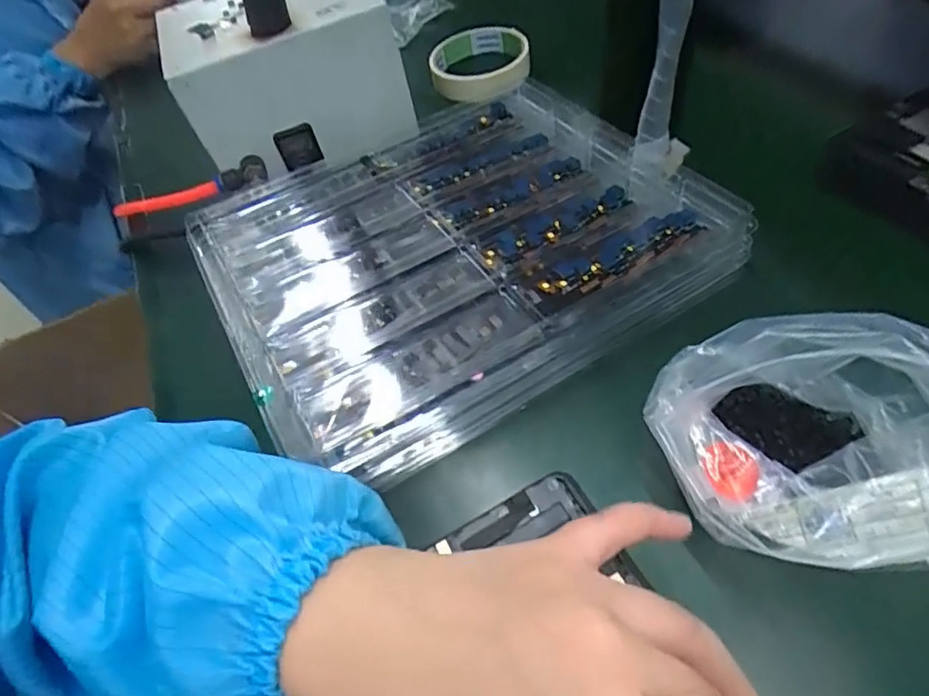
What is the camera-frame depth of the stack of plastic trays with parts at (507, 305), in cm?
34.9
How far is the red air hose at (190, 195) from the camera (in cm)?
43.7
